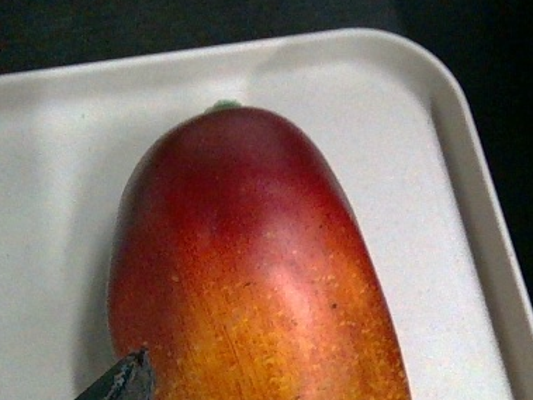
* **the mango @ (x=265, y=347) along-axis offset from the jaw tips:** 5 millimeters
